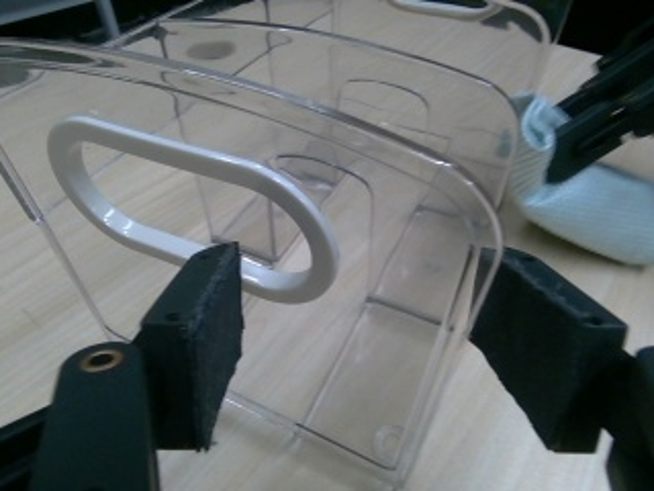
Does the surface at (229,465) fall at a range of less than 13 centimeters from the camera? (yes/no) No
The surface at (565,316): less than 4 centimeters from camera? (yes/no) No
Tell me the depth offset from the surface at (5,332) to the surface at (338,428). -3.0 centimeters
